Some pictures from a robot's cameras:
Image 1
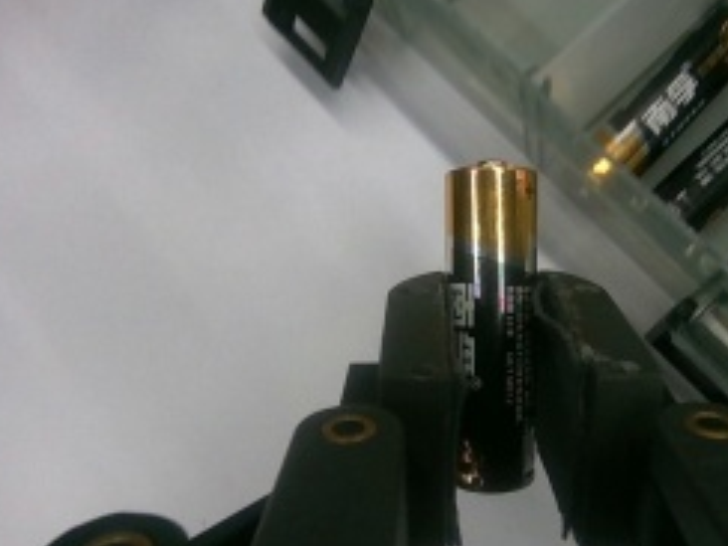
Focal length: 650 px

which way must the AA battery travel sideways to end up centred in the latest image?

left

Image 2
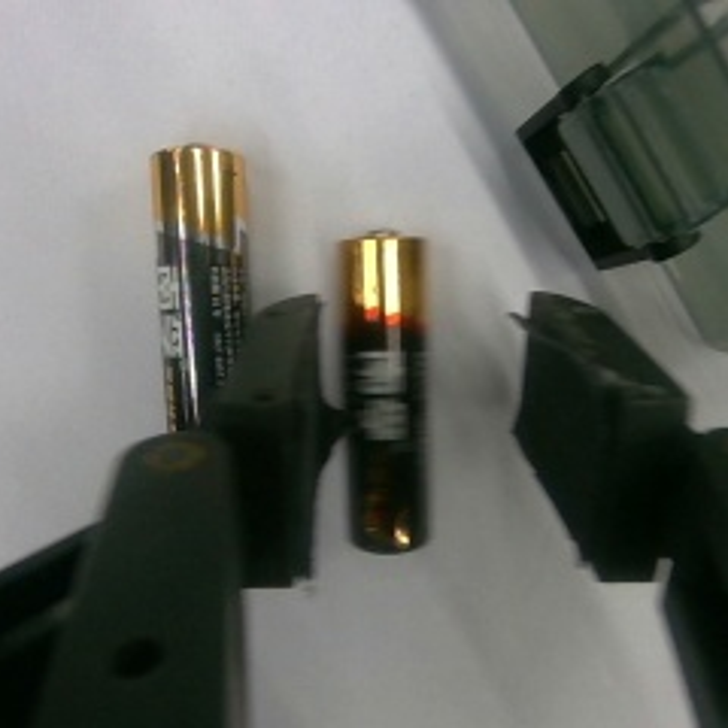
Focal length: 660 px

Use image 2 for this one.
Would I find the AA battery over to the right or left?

left

